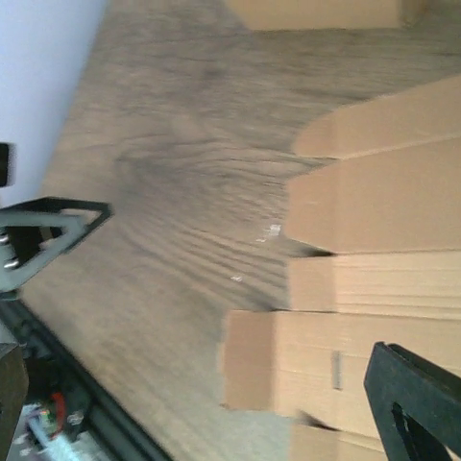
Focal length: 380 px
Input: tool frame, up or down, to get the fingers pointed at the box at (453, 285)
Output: Down.
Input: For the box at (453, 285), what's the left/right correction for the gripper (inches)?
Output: 7.3 in right.
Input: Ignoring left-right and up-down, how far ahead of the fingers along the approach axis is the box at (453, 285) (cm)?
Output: 15.6 cm.
